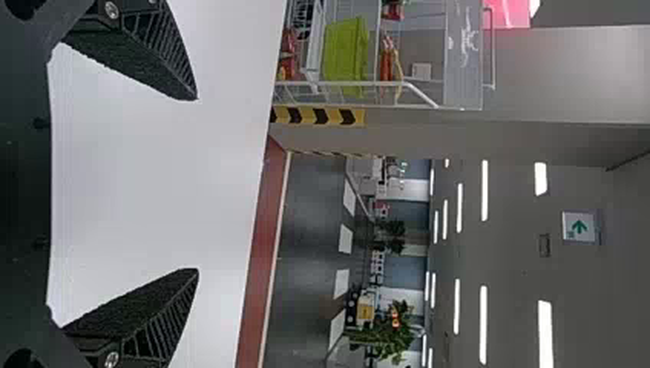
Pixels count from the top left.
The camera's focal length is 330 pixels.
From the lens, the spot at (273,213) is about 3.04 m away.
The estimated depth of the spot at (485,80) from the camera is 2.01 m.
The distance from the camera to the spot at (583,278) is 2.91 m.
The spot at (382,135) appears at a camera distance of 2.50 m.
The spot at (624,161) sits 2.45 m from the camera.
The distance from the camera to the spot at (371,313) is 7.95 m.
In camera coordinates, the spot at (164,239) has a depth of 0.36 m.
